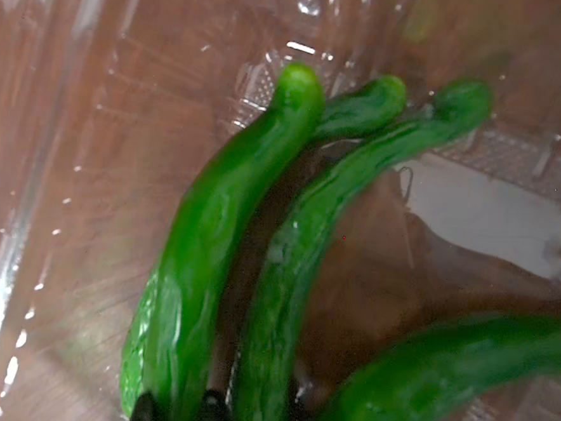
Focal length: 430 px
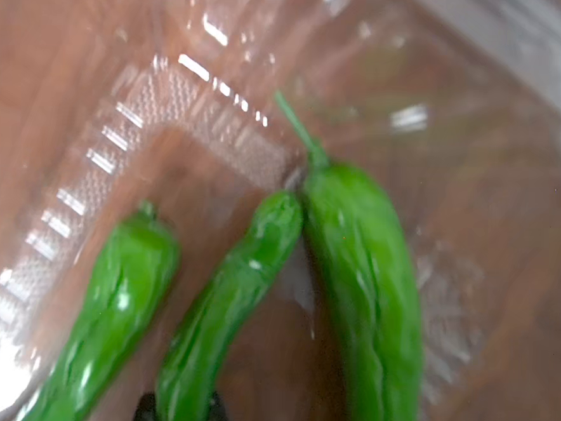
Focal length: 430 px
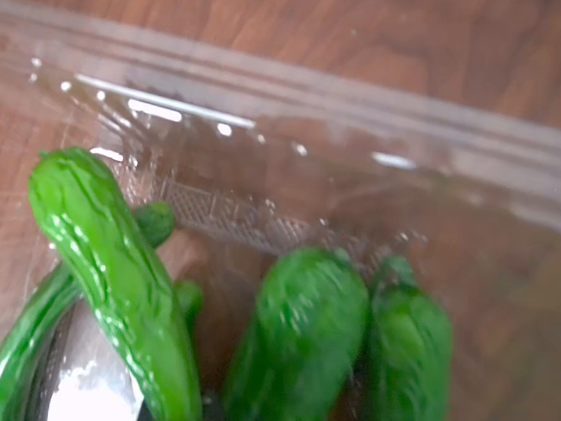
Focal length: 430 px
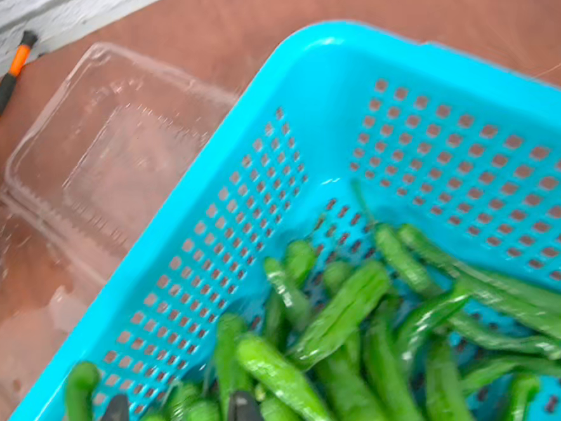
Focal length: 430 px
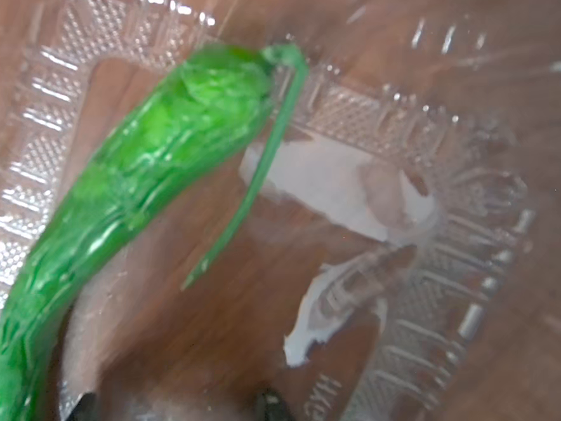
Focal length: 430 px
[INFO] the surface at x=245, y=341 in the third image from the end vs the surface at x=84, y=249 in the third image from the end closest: the surface at x=84, y=249 in the third image from the end
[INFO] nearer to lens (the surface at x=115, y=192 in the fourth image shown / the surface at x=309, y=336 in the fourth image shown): the surface at x=309, y=336 in the fourth image shown
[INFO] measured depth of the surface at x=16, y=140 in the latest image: 74 mm
